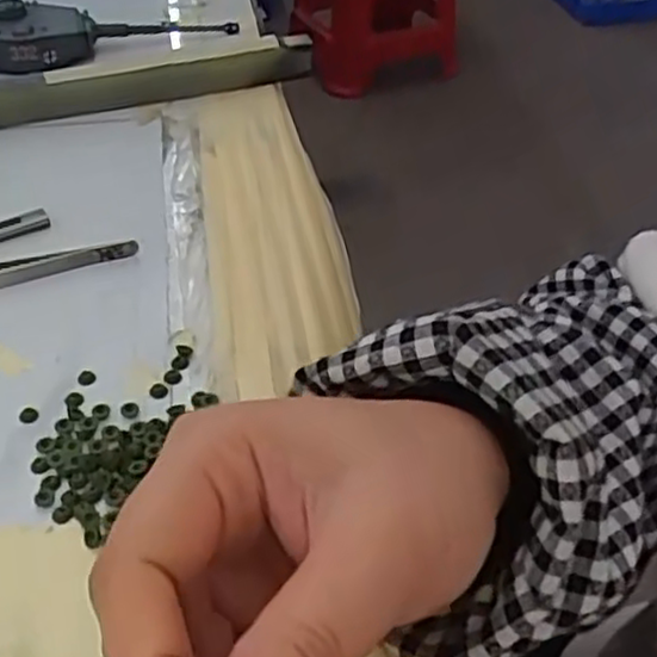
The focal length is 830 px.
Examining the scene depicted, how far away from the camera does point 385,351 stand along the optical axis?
234 millimetres

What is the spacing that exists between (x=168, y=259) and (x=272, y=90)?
0.186 meters

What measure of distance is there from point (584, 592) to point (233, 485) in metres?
0.103

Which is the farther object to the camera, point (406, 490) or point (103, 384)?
point (103, 384)

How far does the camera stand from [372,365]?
9.27 inches

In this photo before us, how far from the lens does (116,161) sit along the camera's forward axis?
479 mm

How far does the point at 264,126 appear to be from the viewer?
1.604 feet

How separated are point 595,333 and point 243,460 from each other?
0.186m

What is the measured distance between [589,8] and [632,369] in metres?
2.478

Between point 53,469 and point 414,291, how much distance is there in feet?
5.353

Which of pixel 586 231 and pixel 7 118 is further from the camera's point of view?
pixel 586 231

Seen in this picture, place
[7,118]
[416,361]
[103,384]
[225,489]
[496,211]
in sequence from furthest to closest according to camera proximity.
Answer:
[496,211] > [7,118] > [103,384] > [416,361] > [225,489]

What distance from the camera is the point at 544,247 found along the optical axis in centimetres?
207.3

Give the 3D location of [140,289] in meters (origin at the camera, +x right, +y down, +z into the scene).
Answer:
(-0.089, -0.019, 0.386)

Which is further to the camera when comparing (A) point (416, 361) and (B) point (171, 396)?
(B) point (171, 396)

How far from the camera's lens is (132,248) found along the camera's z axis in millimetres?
393

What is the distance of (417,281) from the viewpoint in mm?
1908

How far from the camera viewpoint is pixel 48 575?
26.9 centimetres

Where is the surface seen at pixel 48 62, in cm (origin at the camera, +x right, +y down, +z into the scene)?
(-18.8, -17.9, 53.5)

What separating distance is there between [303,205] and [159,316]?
0.108 meters

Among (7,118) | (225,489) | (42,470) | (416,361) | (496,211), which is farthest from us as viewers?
(496,211)

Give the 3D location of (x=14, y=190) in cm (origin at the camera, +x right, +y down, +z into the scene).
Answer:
(-17.8, -7.8, 45.4)

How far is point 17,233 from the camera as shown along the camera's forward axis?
40.0cm
